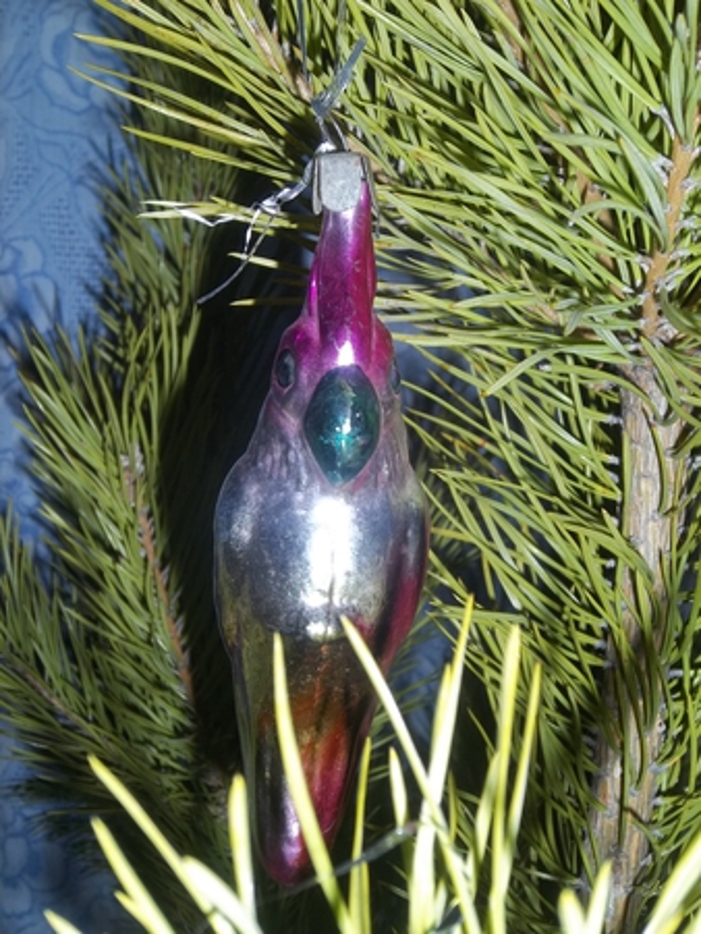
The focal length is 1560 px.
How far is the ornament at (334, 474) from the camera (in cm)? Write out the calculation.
Edges: (329, 155), (329, 843)
Actual span ≈ 11.2 cm
Span in pixels = 843 - 155 = 688 px
Depth = focal length × actual span / span in pixels = 1560 × 11.2 / 688 = 25.4 cm
